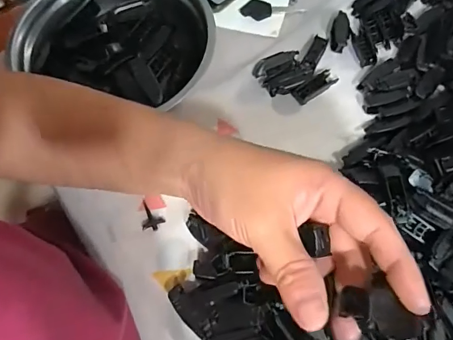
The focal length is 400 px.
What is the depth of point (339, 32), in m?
0.46
